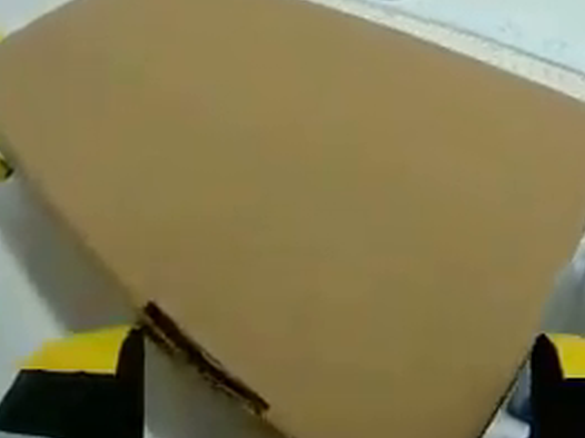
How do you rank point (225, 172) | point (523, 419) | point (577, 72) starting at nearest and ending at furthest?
1. point (225, 172)
2. point (523, 419)
3. point (577, 72)

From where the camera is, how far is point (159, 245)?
12.4 centimetres

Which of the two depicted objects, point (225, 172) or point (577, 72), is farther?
point (577, 72)

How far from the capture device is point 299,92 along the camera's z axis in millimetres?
157

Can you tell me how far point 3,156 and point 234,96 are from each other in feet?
0.412

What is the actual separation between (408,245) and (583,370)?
0.176 ft

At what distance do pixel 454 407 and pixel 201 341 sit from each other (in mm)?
58

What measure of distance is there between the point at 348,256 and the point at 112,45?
0.152 metres

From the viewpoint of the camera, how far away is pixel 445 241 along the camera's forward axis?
4.54 inches

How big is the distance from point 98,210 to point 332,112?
8.0cm

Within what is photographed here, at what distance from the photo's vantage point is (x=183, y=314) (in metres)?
0.111

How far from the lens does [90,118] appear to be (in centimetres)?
16.3

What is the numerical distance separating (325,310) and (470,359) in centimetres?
3.5

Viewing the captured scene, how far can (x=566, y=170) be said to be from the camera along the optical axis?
12.4 centimetres

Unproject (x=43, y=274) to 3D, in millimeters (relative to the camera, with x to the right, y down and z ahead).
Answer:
(-137, 36, 234)

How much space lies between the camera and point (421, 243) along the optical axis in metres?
0.116

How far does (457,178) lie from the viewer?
126mm

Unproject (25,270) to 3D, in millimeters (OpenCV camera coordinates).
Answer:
(-150, 35, 236)

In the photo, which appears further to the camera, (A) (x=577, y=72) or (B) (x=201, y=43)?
(A) (x=577, y=72)

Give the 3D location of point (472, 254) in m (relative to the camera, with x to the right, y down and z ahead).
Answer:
(0.045, 0.010, 0.112)

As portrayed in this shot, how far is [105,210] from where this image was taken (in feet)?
0.441

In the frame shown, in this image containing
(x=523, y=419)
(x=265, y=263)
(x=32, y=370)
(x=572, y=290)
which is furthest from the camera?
(x=572, y=290)

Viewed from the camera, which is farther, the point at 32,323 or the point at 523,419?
the point at 32,323
